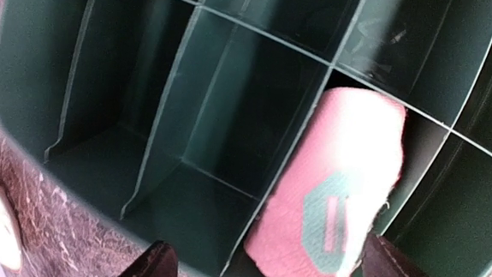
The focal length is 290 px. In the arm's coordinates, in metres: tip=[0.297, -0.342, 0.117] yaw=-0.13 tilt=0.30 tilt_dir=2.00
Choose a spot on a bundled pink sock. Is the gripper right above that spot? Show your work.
Bundled pink sock: pixel (305, 243)
Where the gripper would land: (280, 213)
Offset right in the picture ≈ 0.011 m
Offset up in the picture ≈ -0.010 m
Picture right, in the arm's axes = (cos(yaw), sin(yaw)) = (cos(-0.13), sin(-0.13)) = (0.992, -0.130)
Picture up, in the arm's axes = (-sin(yaw), cos(yaw)) = (0.130, 0.992)
Move = offset right · picture right + offset up · picture up = 0.011 · (0.992, -0.130) + (-0.010) · (0.130, 0.992) = (0.010, -0.011) m
Target = tip + move = (0.297, -0.342) + (0.010, -0.011) = (0.307, -0.353) m
Distance to move = √(0.010² + (-0.011)²) = 0.015 m
Lined up (within 0.02 m)? 0.015 < 0.02, so yes
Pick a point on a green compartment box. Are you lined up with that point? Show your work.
Green compartment box: pixel (168, 34)
Where the gripper would land: (280, 213)
Offset right in the picture ≈ -0.084 m
Offset up in the picture ≈ 0.082 m
Picture right, in the arm's axes = (cos(yaw), sin(yaw)) = (cos(-0.13), sin(-0.13)) = (0.992, -0.130)
Picture up, in the arm's axes = (-sin(yaw), cos(yaw)) = (0.130, 0.992)
Move = offset right · picture right + offset up · picture up = -0.084 · (0.992, -0.130) + 0.082 · (0.130, 0.992) = (-0.073, 0.092) m
Target = tip + move = (0.297, -0.342) + (-0.073, 0.092) = (0.224, -0.250) m
Distance to move = √((-0.073)² + 0.092²) = 0.117 m
Lined up (within 0.02 m)? 0.117 ≥ 0.02, so no
